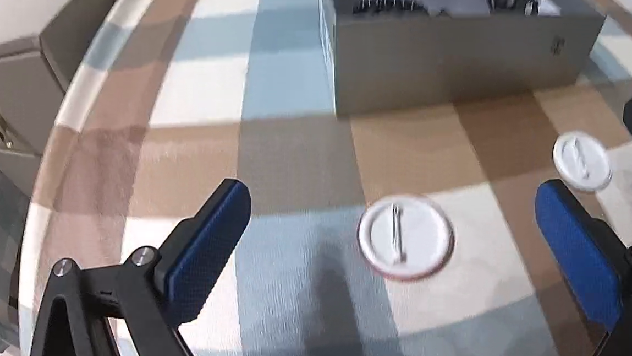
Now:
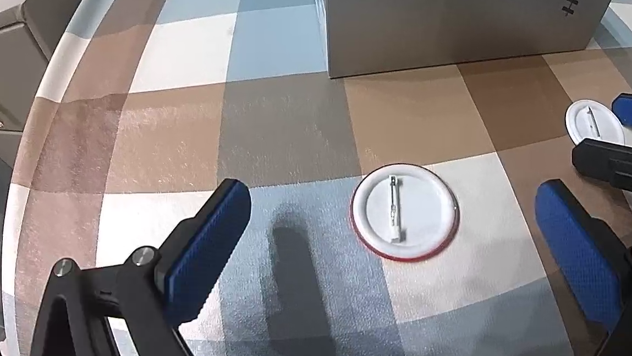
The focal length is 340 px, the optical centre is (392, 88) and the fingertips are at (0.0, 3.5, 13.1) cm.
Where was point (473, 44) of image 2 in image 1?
[468, 85]
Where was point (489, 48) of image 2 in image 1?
[483, 88]
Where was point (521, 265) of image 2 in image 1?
[512, 283]
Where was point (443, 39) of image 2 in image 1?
[440, 80]
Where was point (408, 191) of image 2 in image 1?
[408, 219]
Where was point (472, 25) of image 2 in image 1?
[466, 68]
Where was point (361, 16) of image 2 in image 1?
[365, 63]
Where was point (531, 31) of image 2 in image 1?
[521, 71]
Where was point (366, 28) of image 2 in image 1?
[370, 73]
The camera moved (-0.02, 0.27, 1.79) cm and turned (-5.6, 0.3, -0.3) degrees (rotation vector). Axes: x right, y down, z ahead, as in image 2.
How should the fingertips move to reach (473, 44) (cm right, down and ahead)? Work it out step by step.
Match in image 1: (468, 85)
Lens distortion: small
Without the rotation = (468, 85) rotated by (5.6, -0.3, 0.3) degrees = (467, 52)
Parallax in y = 52 - 44 = 8 px, too small to triangulate
Depth by eye ≈ 18.3 cm
Right of the camera = (x - centre x) × depth / focal length = (473 - 392) × 18.3 / 340 = 4.4 cm
Down from the camera = (y - centre y) × depth / focal length = (44 - 88) × 18.3 / 340 = -2.4 cm
Offset = (right, down, depth) - fingertips = (4.4, -2.4, 18.3) - (0.0, 3.5, 13.1) = (4.4, -5.9, 5.2) cm
Between the fingers? no
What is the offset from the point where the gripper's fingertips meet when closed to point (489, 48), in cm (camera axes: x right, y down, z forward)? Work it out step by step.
Match in image 1: (483, 88)
Lens distortion: small
Without the rotation = (483, 88) rotated by (5.6, -0.3, 0.3) degrees = (482, 55)
Parallax in x = 482 - 489 = -7 px, too small to triangulate
Depth by eye ≈ 18.8 cm
Right of the camera ≈ 5.6 cm
Down from the camera ≈ -2.3 cm
Offset = (right, down, depth) - fingertips = (5.6, -2.3, 18.8) - (0.0, 3.5, 13.1) = (5.6, -5.8, 5.7) cm
Between the fingers? no
